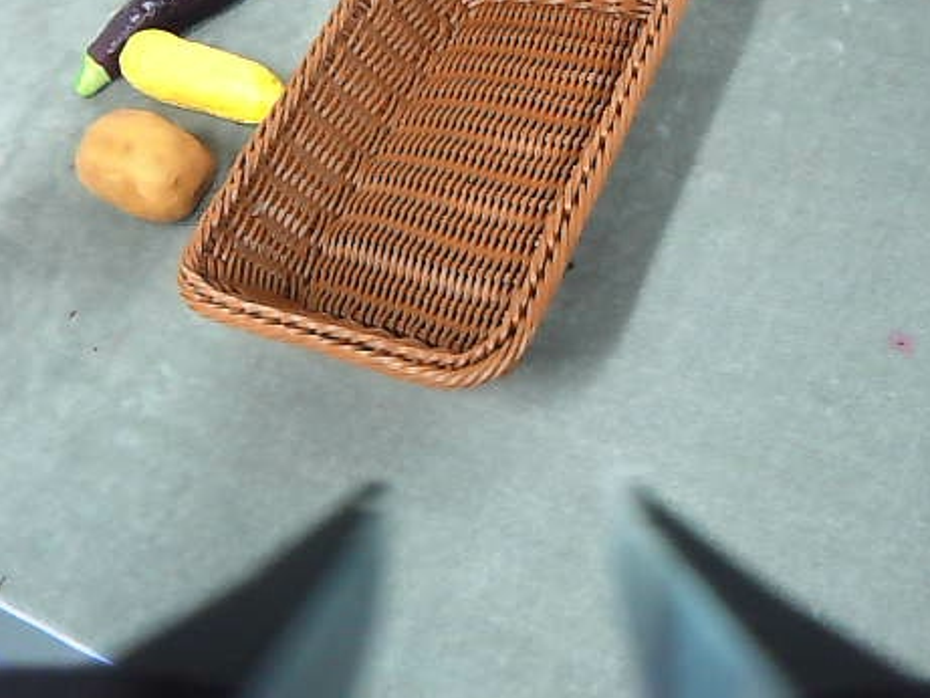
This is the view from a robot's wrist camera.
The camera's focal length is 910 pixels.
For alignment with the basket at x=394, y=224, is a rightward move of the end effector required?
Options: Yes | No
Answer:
No
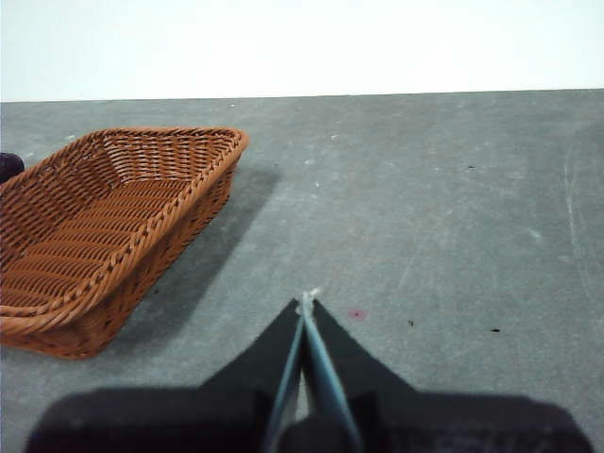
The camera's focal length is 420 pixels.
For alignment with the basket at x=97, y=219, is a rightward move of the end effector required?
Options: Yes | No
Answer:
No
